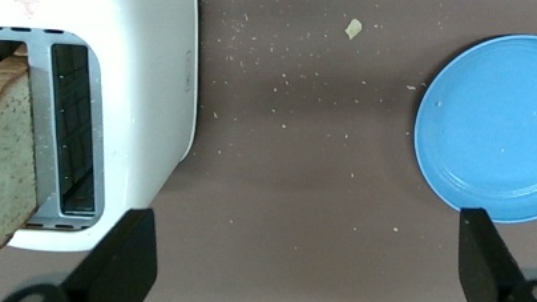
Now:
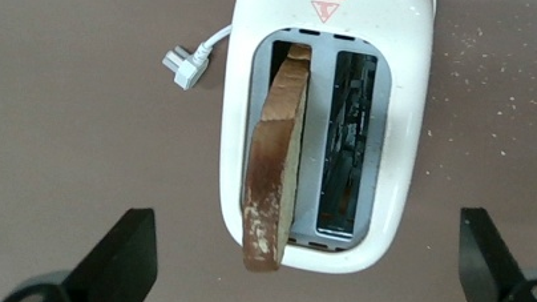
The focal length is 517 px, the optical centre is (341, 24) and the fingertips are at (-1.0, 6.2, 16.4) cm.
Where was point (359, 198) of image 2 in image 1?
[95, 178]
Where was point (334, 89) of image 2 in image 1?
[55, 80]
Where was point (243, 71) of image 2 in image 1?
out of view
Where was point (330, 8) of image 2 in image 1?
[32, 5]
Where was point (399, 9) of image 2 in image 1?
[99, 2]
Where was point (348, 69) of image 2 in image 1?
[72, 61]
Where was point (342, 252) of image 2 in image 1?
[85, 229]
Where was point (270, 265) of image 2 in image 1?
out of view
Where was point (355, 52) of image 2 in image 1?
[67, 44]
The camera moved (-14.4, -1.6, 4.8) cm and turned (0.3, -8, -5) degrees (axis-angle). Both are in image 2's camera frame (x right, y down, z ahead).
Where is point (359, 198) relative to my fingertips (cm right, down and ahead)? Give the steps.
In image 1: (95, 178)
Lens distortion: small
With the camera's turn undone = (95, 178) rotated by (-0.3, 8, 5) degrees = (167, 155)
Disparity in x = 167 − 359 = -192 px
Pixels from centre = 167 − 341 = -174 px
Depth = (focal length × move right − pixels from centre × move ahead) ÷ disparity = (517 × (-14.4) − (-174) × 4.8) ÷ (-192) = (-7444.8 − (-835.2)) ÷ (-192) = -6609.6 ÷ (-192) = 34.4 cm
Right of the camera = (x − centre x) × depth ÷ focal length = (359 − 341) × 34.4 ÷ 517 = 1.2 cm
Down from the camera = (y − centre y) × depth ÷ focal length = (198 − 24) × 34.4 ÷ 517 = 11.6 cm
From the fingertips = (right, down, depth) − fingertips = (1.2, 11.6, 34.4) − (-1.0, 6.2, 16.4) = (2.2, 5.4, 18.0) cm
Is that point where the fingertips would close? no
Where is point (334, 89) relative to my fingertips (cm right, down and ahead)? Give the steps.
In image 1: (55, 80)
Lens distortion: small
With the camera's turn undone = (55, 80) rotated by (-0.3, 8, 5) degrees = (139, 59)
Disparity in x = 139 − 334 = -195 px
Pixels from centre = 139 − 341 = -202 px
Depth = (focal length × move right − pixels from centre × move ahead) ÷ disparity = (517 × (-14.4) − (-202) × 4.8) ÷ (-195) = (-7444.8 − (-969.6)) ÷ (-195) = -6475.2 ÷ (-195) = 33.2 cm
Right of the camera = (x − centre x) × depth ÷ focal length = (334 − 341) × 33.2 ÷ 517 = -0.4 cm
Down from the camera = (y − centre y) × depth ÷ focal length = (89 − 24) × 33.2 ÷ 517 = 4.2 cm
From the fingertips = (right, down, depth) − fingertips = (-0.4, 4.2, 33.2) − (-1.0, 6.2, 16.4) = (0.6, -2.0, 16.8) cm
Is that point where the fingertips would close? no
